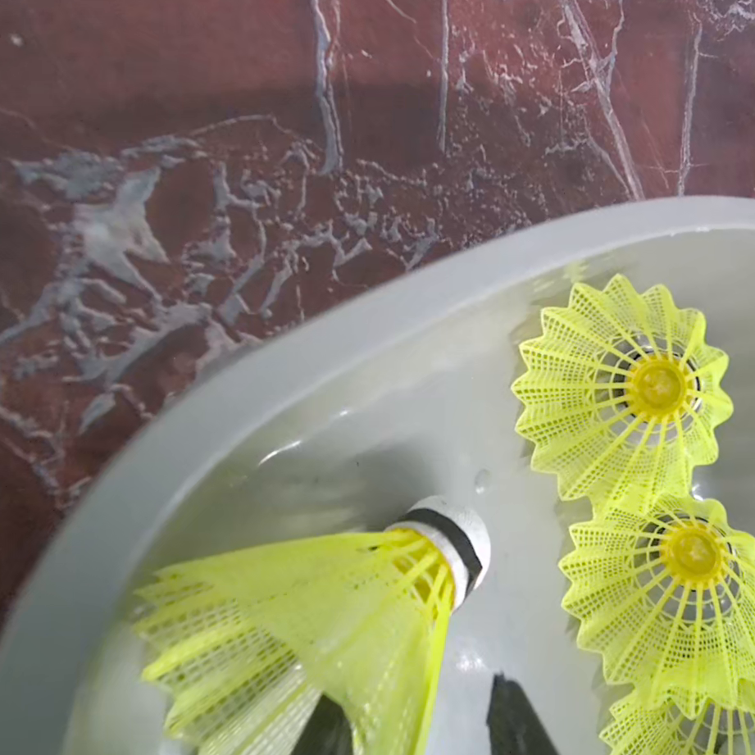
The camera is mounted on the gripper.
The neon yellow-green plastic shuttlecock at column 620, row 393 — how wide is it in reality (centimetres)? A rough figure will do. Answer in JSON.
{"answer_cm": 6}

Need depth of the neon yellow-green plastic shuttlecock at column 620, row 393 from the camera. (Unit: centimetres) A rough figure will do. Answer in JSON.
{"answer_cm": 17}

